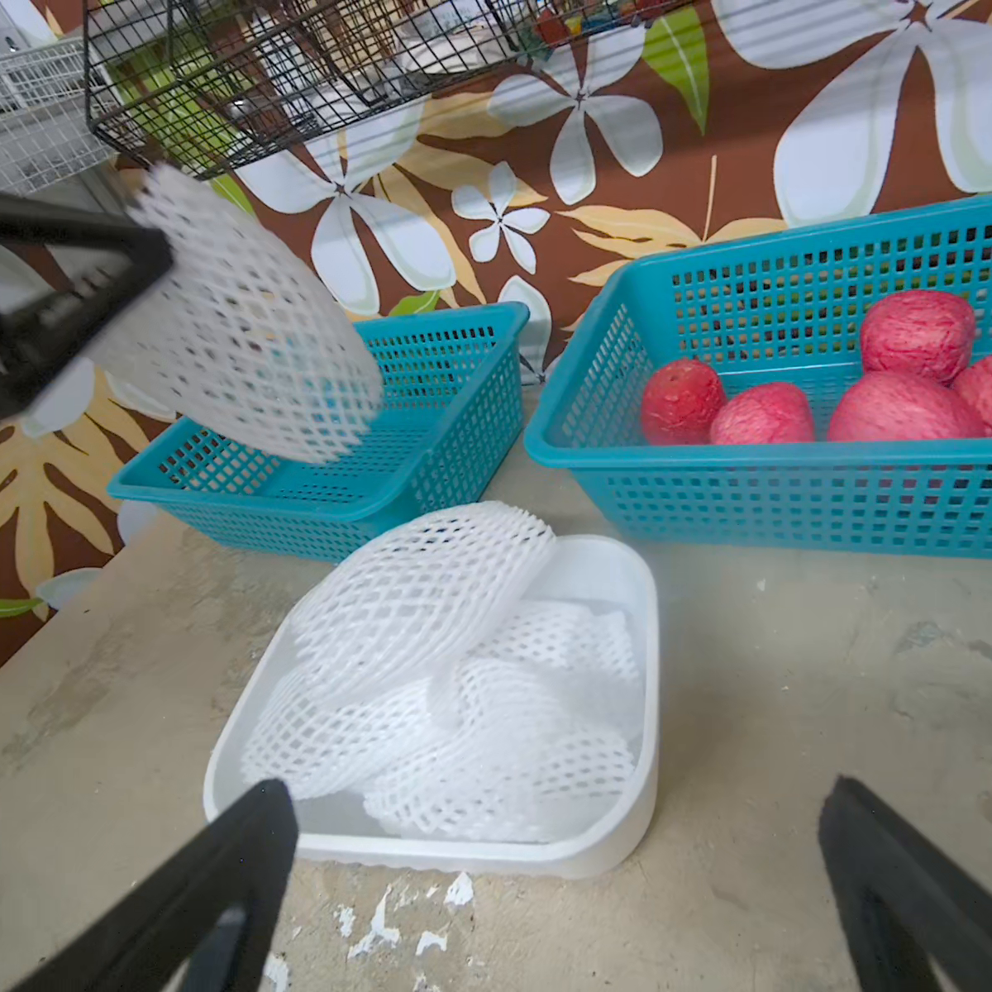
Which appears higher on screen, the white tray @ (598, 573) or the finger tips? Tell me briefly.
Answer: In the shot, the white tray @ (598, 573) appears higher than the finger tips.
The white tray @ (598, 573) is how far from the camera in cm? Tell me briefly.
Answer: The camera is 33.5 centimeters from the white tray @ (598, 573).
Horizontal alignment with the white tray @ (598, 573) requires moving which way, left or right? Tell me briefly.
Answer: Right, as far as I can tell.
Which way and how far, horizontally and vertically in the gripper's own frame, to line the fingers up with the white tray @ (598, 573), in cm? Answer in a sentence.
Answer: The gripper should go 2.4 centimeters to the right and 10.1 centimeters down.
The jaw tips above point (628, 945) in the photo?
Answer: Yes.
